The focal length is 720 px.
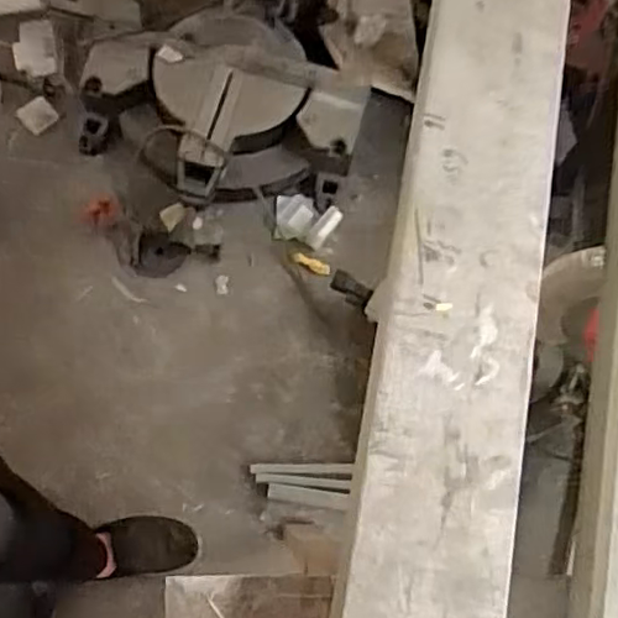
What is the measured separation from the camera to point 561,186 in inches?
55.32

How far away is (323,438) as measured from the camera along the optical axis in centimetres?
123.1

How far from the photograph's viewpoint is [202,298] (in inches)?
52.37

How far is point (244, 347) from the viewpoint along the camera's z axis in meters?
1.31

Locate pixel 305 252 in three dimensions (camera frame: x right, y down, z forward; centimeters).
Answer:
(-1.3, -8.8, 136.3)

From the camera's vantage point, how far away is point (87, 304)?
1.31 metres

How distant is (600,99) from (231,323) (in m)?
0.73

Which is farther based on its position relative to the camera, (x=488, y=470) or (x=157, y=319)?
(x=157, y=319)

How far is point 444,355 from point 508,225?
0.13 m

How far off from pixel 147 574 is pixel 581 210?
38.98 inches

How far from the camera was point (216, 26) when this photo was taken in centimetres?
138.9

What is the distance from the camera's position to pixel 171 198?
136.3cm

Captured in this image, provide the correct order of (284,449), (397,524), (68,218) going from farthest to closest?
(68,218), (284,449), (397,524)

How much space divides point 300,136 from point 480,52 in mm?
695

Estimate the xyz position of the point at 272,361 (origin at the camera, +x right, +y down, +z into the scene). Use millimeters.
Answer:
(-71, 105, 1301)

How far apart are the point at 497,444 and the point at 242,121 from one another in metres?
0.97

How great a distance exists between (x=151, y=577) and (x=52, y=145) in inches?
33.21

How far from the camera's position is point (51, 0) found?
139.1 centimetres

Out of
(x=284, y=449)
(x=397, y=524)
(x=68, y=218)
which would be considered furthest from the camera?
(x=68, y=218)

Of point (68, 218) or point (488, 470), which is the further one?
point (68, 218)

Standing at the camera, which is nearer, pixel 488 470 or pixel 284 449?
pixel 488 470

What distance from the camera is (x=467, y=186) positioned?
2.166ft

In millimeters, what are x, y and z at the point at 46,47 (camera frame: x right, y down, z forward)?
(-528, -497, 1502)
